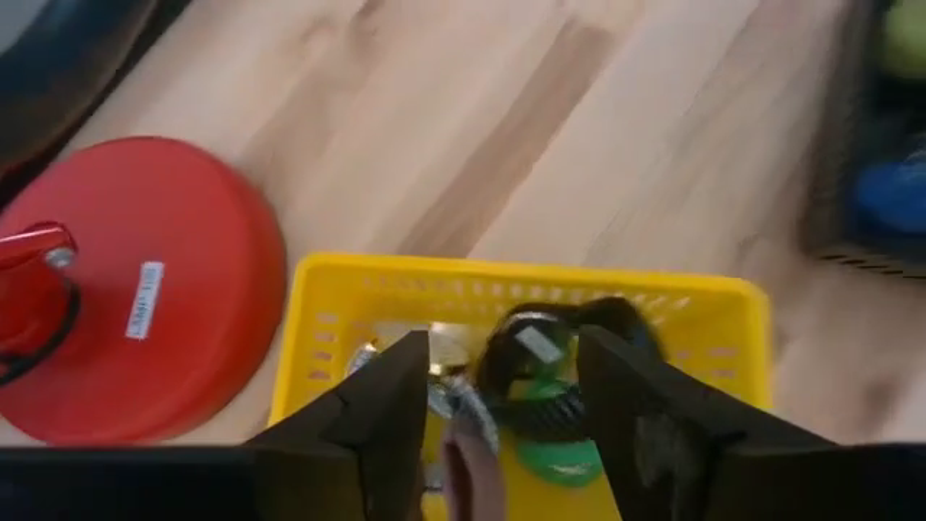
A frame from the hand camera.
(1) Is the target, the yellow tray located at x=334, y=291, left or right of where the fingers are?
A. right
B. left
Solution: B
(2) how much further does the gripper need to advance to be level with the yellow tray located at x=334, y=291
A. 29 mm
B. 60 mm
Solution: B
